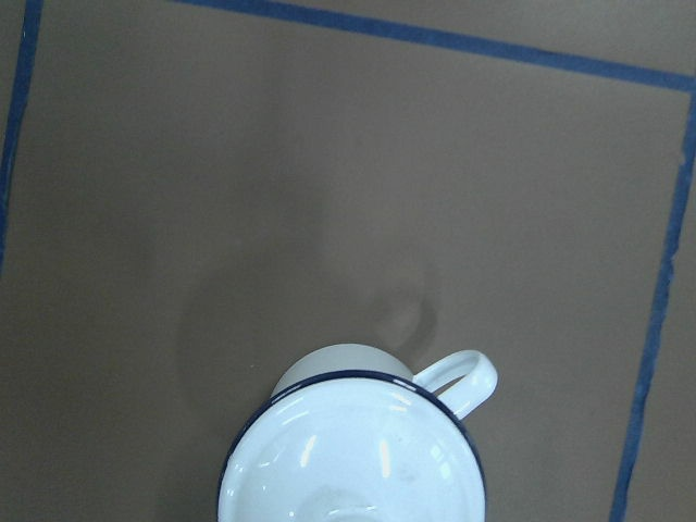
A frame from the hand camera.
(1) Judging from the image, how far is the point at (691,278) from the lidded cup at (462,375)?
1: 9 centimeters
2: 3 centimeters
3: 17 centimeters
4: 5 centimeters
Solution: 3
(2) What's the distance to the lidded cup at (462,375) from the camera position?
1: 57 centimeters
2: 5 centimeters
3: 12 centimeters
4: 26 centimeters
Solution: 4
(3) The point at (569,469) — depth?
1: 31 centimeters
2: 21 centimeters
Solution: 1
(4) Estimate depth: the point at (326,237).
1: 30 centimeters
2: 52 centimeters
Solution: 1
